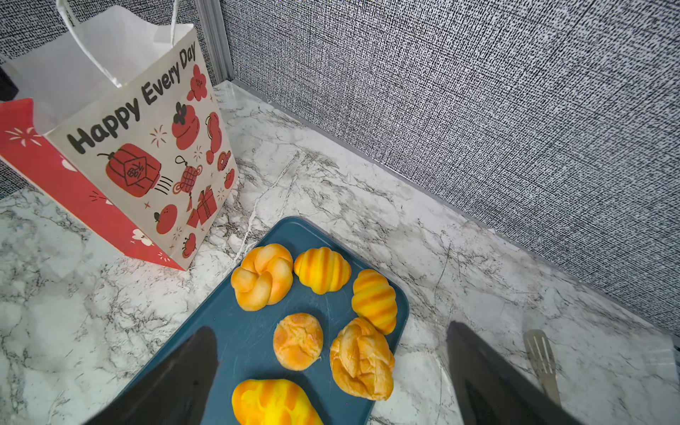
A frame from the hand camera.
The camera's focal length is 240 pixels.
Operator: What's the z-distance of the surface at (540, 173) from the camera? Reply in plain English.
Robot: I'd say 0.424 metres.
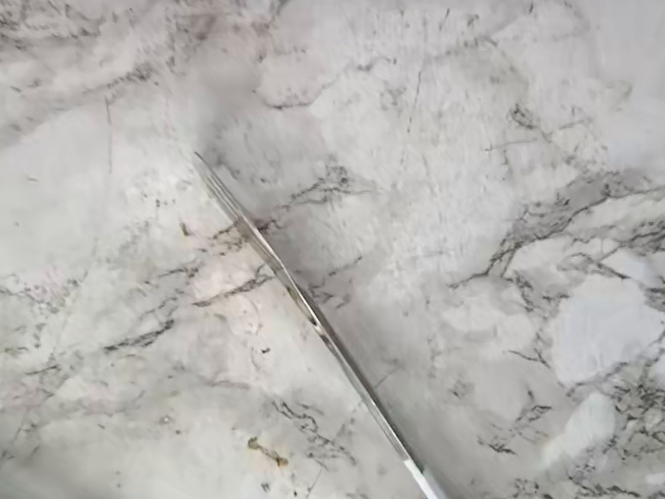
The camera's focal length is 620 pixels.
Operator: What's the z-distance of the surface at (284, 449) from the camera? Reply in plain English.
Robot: I'd say 0.263 metres.
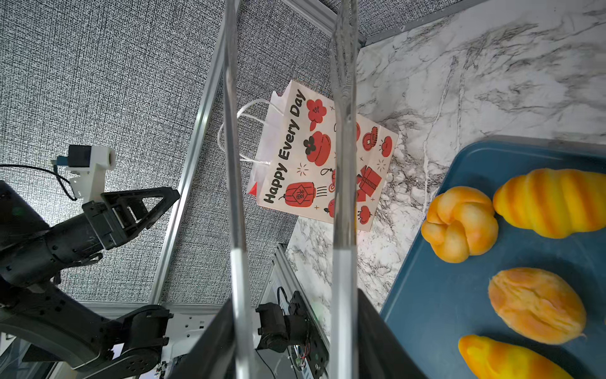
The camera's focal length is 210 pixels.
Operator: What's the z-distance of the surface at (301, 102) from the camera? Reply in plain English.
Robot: I'd say 0.364 metres.
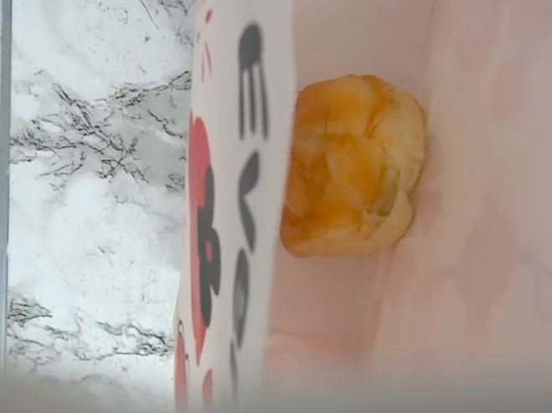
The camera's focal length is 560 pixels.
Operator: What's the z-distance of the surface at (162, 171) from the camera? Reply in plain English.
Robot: I'd say 0.345 metres.
